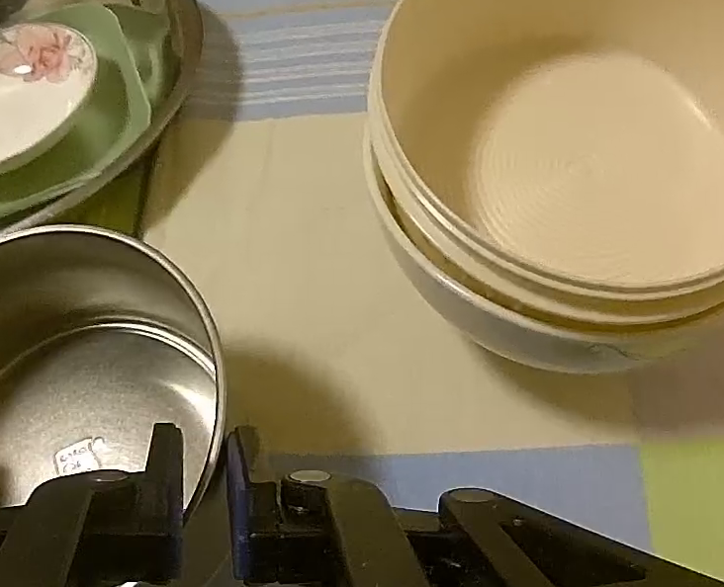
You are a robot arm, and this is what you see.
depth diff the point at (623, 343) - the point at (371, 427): -60 millimeters
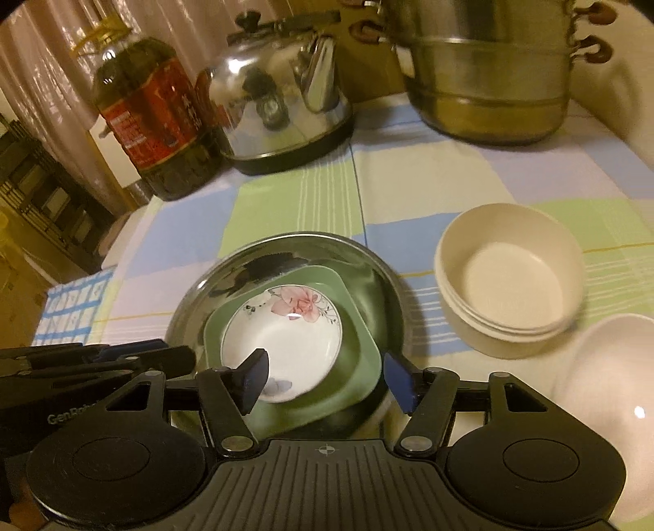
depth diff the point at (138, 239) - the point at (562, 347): 266 millimeters
